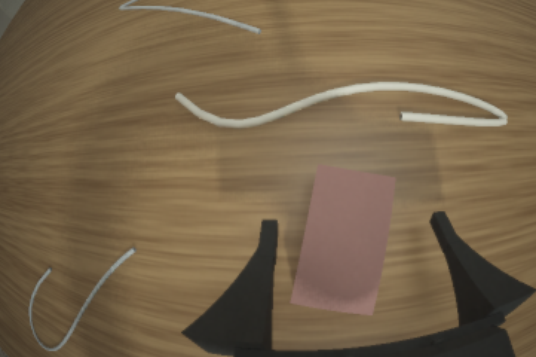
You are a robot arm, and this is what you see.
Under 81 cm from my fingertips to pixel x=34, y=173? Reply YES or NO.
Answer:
YES
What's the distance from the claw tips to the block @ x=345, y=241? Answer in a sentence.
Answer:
Measured from the fingertips, the block @ x=345, y=241 is 1.3 cm away.
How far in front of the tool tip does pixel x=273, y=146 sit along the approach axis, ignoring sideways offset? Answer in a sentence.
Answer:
Along the gripper's pointing direction, pixel x=273, y=146 lies ahead of the fingertips by 6.6 cm.
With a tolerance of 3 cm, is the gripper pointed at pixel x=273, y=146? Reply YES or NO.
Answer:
NO
